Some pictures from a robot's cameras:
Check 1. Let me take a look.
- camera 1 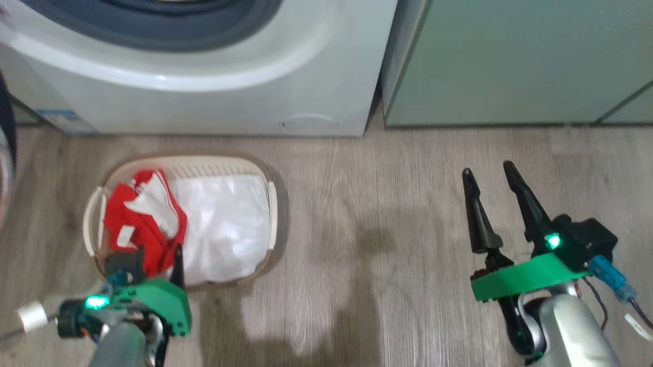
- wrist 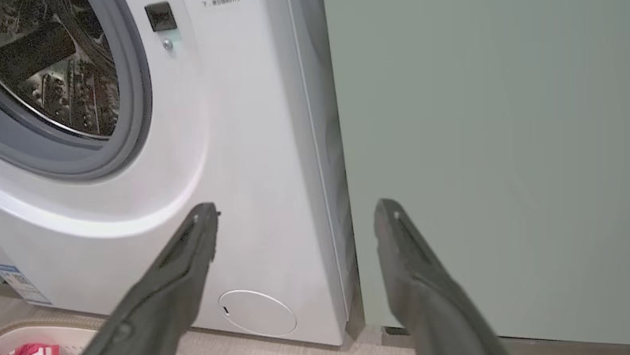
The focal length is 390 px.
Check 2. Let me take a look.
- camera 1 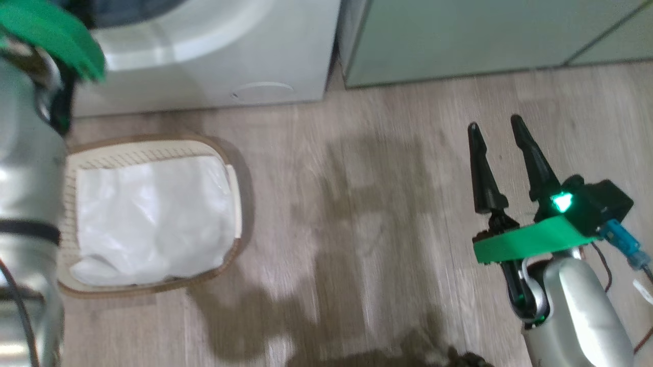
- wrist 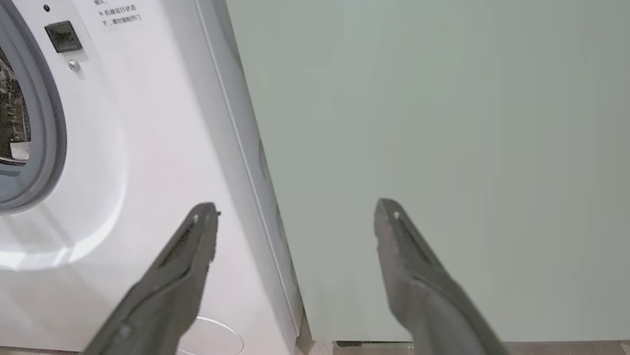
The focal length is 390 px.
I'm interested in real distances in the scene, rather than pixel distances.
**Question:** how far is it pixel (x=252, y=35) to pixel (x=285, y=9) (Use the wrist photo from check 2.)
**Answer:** Straight-line distance, pixel (x=252, y=35) to pixel (x=285, y=9): 29 mm.

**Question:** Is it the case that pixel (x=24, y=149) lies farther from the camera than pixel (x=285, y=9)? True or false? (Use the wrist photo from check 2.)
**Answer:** True

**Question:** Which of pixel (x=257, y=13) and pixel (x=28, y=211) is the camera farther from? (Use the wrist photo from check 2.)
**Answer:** Of pixel (x=257, y=13) and pixel (x=28, y=211), the more distant from the viewpoint is pixel (x=28, y=211).

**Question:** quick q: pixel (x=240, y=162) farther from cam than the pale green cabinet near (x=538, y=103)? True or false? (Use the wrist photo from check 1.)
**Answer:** True

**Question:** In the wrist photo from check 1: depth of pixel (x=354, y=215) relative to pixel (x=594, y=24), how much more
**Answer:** Taking pixel (x=594, y=24) as the reference, pixel (x=354, y=215) is farther away by 147 mm.

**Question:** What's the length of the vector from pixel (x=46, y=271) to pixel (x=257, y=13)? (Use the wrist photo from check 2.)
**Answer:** The distance separating pixel (x=46, y=271) and pixel (x=257, y=13) is roughly 422 mm.

